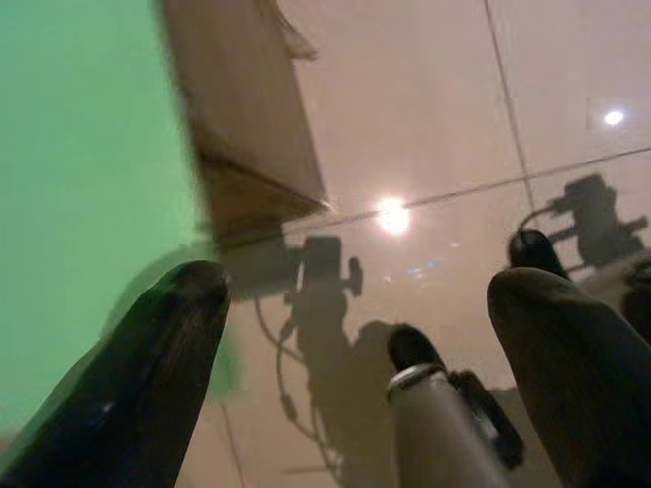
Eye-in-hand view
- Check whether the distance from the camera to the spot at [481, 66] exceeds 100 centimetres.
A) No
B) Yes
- A
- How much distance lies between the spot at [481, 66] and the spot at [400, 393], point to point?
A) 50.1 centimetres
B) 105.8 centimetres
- A
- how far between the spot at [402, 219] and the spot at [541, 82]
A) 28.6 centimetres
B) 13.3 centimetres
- A
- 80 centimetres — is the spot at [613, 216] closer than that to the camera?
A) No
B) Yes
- B
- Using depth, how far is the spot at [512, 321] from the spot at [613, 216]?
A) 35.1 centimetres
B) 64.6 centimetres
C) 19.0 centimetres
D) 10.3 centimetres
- B
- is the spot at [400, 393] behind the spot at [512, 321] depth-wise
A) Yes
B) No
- A
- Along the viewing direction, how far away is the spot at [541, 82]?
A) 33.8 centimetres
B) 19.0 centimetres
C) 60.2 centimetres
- C
